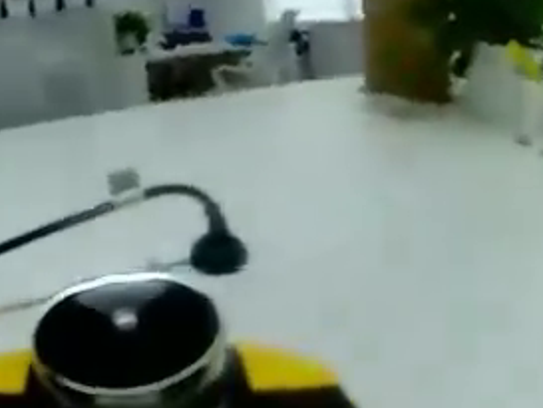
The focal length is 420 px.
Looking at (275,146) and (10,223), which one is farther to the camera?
(275,146)

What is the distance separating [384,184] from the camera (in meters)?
0.402

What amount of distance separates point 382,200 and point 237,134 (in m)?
0.270

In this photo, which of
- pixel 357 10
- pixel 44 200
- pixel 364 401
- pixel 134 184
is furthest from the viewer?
pixel 357 10

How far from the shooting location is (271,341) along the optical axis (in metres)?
0.206

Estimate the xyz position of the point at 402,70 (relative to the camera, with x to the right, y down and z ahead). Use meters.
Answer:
(0.289, -0.262, 0.811)

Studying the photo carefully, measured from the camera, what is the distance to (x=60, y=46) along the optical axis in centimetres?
97.9

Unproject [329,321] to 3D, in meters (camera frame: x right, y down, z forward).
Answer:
(0.034, 0.063, 0.222)

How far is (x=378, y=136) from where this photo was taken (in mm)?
564

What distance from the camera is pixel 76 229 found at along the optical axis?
0.997ft

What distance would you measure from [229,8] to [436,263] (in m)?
4.716

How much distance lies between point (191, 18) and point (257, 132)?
276.4 centimetres

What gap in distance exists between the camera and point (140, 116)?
0.708m

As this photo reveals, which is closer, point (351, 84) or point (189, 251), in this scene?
point (189, 251)

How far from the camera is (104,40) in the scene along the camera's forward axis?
3.355 feet

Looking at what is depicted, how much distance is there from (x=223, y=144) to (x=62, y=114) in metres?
0.709

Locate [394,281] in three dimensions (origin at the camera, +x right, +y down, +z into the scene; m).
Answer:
(0.081, 0.049, 0.255)

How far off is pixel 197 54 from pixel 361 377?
2813mm

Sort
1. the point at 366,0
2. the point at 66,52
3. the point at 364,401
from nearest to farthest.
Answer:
the point at 364,401
the point at 366,0
the point at 66,52

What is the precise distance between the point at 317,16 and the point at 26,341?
361.3cm

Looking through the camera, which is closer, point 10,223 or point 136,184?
point 136,184

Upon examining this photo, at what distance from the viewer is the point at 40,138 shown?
585mm

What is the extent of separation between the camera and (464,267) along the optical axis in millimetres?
266
